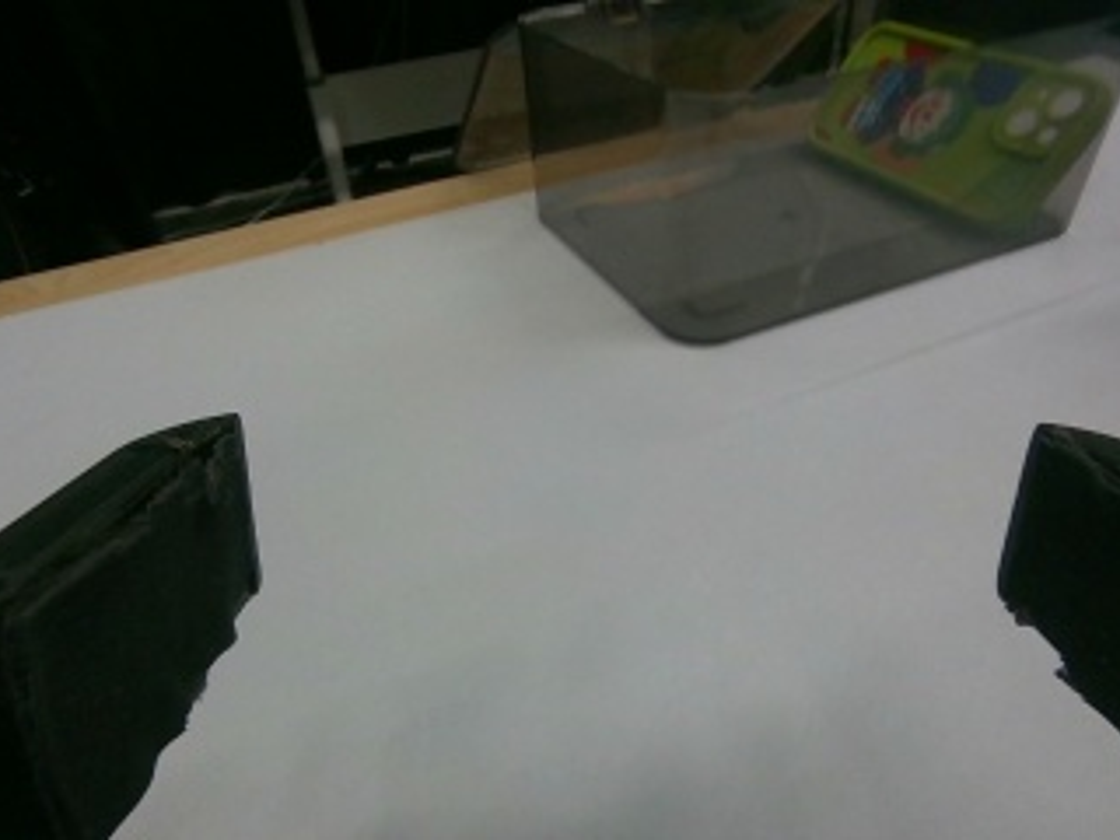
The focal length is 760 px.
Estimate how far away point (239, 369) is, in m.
0.317
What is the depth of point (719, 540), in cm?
22.9
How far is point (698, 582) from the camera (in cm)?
21.7
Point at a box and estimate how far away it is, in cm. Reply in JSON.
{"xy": [799, 148], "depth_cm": 26.9}
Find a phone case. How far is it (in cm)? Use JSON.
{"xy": [967, 120], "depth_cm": 29.6}
